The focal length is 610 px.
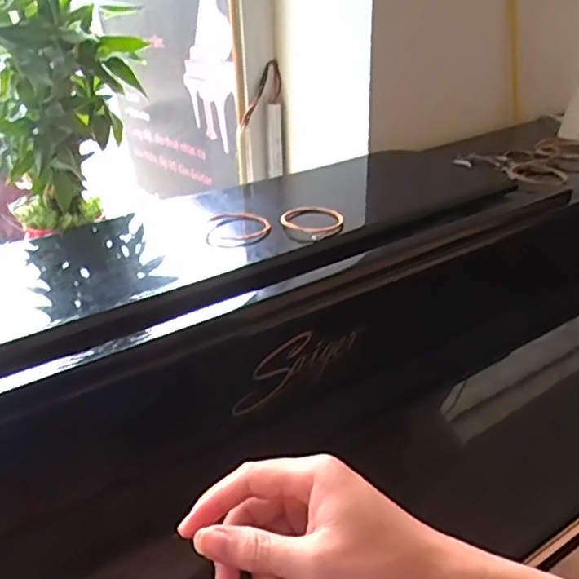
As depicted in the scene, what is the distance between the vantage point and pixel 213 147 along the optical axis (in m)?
1.340

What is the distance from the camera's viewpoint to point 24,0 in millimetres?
593

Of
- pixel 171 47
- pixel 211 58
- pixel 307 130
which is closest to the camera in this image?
pixel 307 130

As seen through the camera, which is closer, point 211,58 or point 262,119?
point 262,119

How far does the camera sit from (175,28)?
4.324 ft

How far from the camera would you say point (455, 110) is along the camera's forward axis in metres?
0.990

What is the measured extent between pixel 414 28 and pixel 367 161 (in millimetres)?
344

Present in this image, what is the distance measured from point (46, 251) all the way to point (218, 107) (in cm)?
66.4

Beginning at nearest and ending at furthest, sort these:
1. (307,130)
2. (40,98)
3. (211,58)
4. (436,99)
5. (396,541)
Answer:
(396,541)
(40,98)
(307,130)
(436,99)
(211,58)

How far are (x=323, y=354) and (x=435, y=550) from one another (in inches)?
8.44

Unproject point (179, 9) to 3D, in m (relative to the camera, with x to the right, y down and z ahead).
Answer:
(-0.229, -0.585, 1.283)

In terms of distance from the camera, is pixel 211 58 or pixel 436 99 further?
pixel 211 58

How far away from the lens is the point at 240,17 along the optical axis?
0.827 meters

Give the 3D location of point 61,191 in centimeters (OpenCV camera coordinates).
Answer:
(-23.5, -10.1, 63.4)

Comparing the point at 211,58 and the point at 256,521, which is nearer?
the point at 256,521

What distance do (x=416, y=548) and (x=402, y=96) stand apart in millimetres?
886

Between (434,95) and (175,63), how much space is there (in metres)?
0.648

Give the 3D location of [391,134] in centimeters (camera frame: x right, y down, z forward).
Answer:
(18.7, -28.5, 113.2)

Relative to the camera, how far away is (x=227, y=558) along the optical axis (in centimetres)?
31.9

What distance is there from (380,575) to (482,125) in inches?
32.33

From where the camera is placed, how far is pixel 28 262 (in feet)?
2.245

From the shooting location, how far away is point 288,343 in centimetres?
48.6

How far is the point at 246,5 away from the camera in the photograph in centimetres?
82.2
